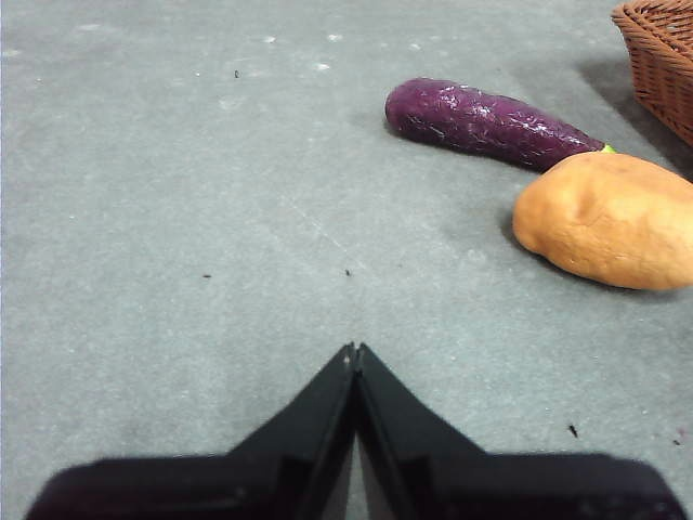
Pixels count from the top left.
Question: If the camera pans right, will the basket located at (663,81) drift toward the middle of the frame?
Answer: Yes.

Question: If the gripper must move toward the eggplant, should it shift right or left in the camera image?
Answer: Right.

